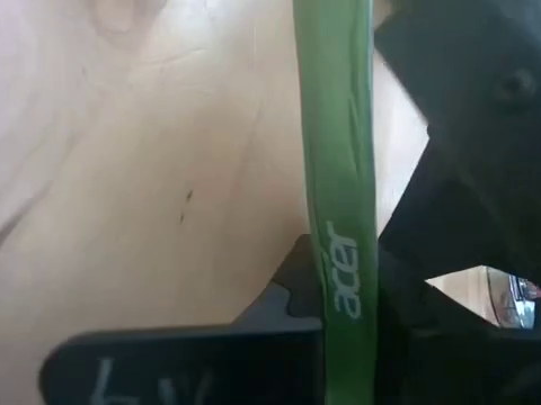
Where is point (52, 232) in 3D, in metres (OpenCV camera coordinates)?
(-0.046, 0.006, 0.083)

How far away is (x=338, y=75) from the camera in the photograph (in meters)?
0.061

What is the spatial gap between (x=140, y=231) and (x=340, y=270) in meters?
0.053

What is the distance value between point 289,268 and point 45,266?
0.051 metres

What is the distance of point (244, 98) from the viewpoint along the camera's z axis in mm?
126

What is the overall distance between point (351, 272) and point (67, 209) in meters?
0.063

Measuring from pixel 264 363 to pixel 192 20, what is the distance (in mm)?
109

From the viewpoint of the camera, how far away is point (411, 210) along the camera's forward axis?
0.472 feet

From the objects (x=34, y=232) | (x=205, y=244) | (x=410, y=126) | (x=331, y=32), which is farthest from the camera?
(x=410, y=126)

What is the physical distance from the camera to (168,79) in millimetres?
107

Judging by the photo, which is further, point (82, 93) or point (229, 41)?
point (229, 41)

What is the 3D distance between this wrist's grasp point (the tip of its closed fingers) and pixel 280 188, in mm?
38

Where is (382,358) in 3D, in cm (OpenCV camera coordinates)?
(2.1, 2.9, 6.6)

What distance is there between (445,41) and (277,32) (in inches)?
3.61

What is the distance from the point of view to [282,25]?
0.144m

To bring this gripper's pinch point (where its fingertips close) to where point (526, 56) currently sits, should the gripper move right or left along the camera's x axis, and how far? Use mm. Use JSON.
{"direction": "right", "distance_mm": 18}

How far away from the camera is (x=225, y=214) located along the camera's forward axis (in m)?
0.114

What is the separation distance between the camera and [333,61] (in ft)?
0.199

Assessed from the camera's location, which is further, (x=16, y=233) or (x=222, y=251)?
(x=222, y=251)

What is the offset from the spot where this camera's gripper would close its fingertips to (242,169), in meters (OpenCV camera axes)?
(-0.029, -0.030, 0.014)

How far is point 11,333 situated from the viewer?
3.00 inches

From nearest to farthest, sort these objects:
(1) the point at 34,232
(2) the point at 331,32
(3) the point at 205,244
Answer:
1. (2) the point at 331,32
2. (1) the point at 34,232
3. (3) the point at 205,244

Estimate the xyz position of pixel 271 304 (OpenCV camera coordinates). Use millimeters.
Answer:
(0, 18, 67)

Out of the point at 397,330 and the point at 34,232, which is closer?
the point at 397,330

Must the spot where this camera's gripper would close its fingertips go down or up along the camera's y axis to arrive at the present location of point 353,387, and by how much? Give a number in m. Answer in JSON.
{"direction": "down", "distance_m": 0.020}

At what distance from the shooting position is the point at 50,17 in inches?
3.48

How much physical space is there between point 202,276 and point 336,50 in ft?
0.235
